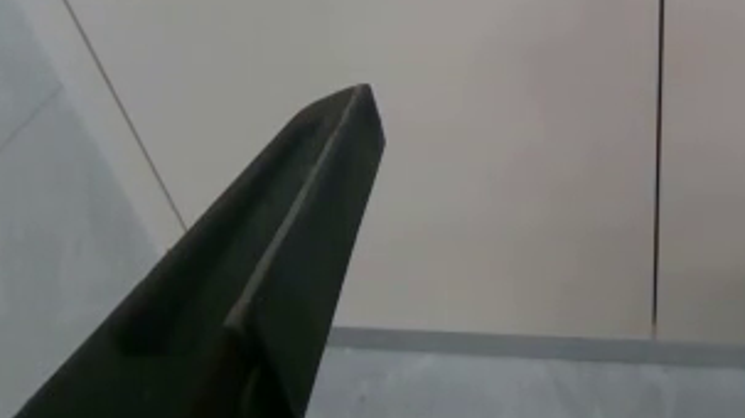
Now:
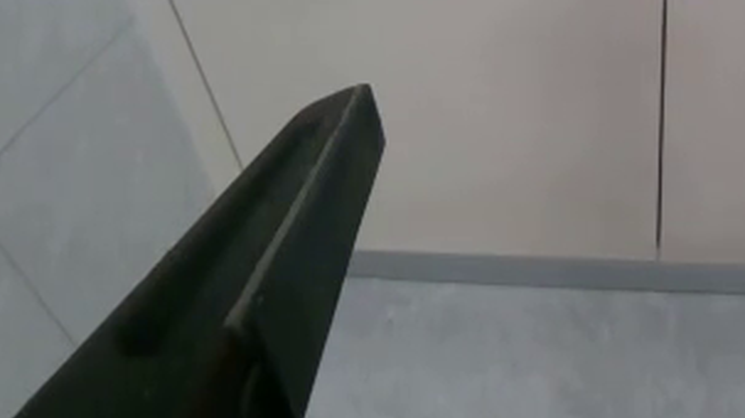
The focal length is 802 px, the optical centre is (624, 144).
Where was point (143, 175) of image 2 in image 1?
[74, 263]
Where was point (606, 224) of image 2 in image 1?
[597, 303]
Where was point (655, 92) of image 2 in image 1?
[650, 168]
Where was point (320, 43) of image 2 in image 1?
[272, 115]
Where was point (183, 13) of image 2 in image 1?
[115, 83]
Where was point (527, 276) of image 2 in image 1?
[513, 347]
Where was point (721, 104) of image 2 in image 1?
[725, 182]
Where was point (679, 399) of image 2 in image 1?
out of view
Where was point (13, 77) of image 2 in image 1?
out of view
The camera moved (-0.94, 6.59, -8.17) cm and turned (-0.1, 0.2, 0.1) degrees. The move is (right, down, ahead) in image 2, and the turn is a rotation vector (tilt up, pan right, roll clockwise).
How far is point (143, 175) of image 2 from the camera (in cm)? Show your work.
In image 1: (74, 263)
Lens distortion: too large to triangulate
Depth ≈ 70.0 cm
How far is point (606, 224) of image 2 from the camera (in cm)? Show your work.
In image 1: (597, 303)
Lens distortion: small
Corrected for the turn = (597, 303) rotated by (0.1, -0.2, -0.1) degrees = (594, 302)
Shift in y = 302 - 224 = 78 px
Pixels from centre = 302 - 144 = 158 px
Depth = (focal length · move down - pixels from centre · move ahead) / shift = (802 · 6.59 - 158 · (-8.17)) / 78 = (5285.18 - (-1290.86)) / 78 = 6576.04 / 78 = 84.3 cm
